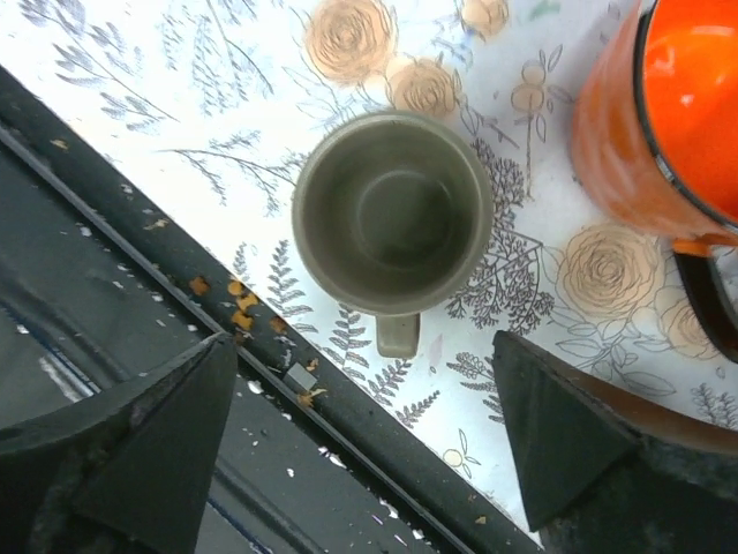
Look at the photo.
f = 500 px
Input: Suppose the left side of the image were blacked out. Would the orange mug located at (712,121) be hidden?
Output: no
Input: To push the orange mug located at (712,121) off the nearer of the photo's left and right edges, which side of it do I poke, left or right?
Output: left
